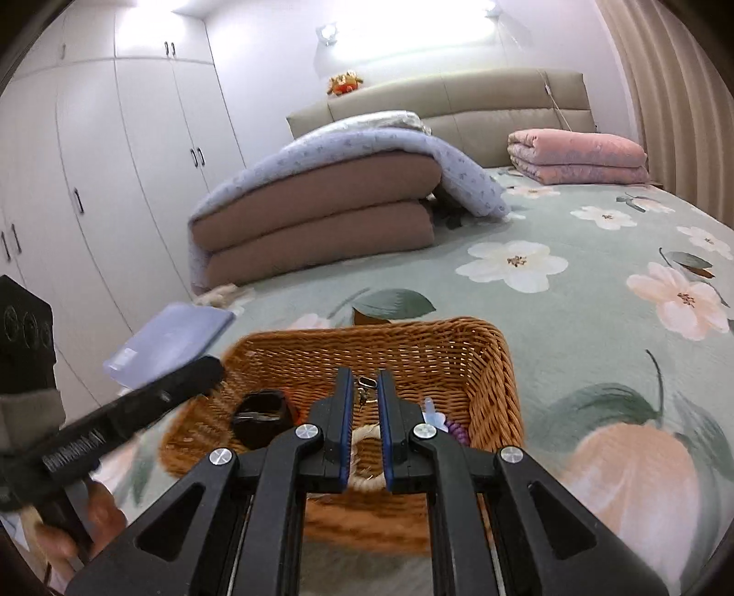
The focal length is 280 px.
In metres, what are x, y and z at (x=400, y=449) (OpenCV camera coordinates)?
(0.010, 0.042, 0.075)

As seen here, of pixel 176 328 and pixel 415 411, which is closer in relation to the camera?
pixel 415 411

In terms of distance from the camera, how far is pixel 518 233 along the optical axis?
527mm

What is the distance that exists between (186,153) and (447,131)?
1528 mm

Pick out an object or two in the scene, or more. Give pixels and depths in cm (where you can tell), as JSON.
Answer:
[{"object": "pink folded blanket", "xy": [578, 156], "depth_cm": 74.5}, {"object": "brown wicker basket", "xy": [459, 344], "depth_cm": 23.7}, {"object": "rope ring", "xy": [367, 482]}, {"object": "black watch", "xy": [264, 415]}, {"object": "lilac folder", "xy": [175, 339], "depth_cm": 43.9}]

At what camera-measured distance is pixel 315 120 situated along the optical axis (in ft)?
4.598

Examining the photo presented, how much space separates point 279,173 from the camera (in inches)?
21.89

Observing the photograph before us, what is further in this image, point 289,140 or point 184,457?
point 289,140

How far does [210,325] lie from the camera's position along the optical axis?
1.599ft

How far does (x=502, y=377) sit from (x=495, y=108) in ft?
5.376

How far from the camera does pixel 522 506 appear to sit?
4.6 centimetres

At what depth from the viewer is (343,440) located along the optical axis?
7.7 centimetres

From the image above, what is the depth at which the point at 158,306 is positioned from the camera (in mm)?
1110

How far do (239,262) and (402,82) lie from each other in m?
1.388

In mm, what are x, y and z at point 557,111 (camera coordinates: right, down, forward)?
(1102, -1122, 1048)

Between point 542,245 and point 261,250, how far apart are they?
1.994 feet

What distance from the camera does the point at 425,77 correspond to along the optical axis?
1177 mm
